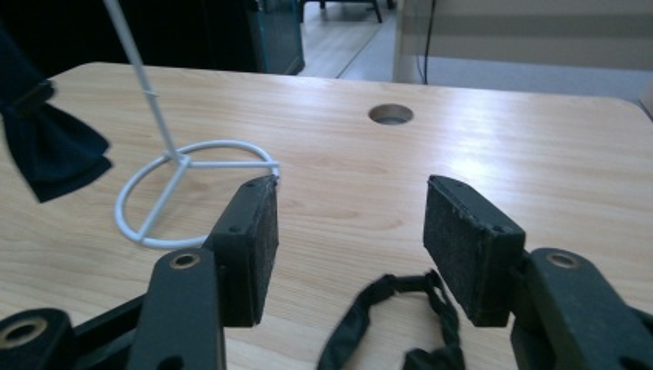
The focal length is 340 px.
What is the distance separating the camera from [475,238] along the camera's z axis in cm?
7.5

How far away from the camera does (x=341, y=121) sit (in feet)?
1.21

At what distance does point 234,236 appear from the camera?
0.07 m

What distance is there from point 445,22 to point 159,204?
135.6 centimetres

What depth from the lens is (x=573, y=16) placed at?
1.17m

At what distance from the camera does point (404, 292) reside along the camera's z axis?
0.659ft

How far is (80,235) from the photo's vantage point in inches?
10.07

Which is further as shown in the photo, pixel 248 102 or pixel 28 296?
pixel 248 102

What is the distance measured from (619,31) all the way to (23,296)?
166.9 cm

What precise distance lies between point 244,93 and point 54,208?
243mm

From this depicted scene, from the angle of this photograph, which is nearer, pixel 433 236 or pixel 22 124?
pixel 433 236

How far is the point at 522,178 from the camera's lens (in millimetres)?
278

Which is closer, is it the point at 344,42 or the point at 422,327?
the point at 422,327

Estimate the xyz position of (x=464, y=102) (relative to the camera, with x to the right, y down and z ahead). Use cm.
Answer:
(16.0, -9.5, 38.6)

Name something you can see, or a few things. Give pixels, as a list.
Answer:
- dark fabric band [351, 326]

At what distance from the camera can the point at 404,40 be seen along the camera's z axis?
138.6 centimetres

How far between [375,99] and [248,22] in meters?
1.21

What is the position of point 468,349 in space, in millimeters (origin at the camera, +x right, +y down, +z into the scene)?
(75, 87, 175)
